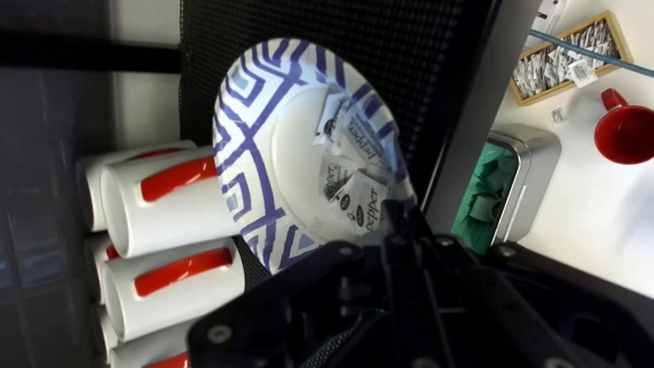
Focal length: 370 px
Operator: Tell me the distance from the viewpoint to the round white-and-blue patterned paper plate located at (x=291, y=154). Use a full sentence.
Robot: The distance from the camera to the round white-and-blue patterned paper plate located at (x=291, y=154) is 21.4 cm.
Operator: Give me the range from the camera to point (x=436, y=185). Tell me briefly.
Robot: Point (x=436, y=185) sits 20.3 cm from the camera.
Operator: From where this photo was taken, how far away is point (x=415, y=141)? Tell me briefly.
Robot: The depth at point (x=415, y=141) is 20.4 cm.
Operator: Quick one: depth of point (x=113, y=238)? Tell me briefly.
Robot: Point (x=113, y=238) has a depth from the camera of 30.8 cm.
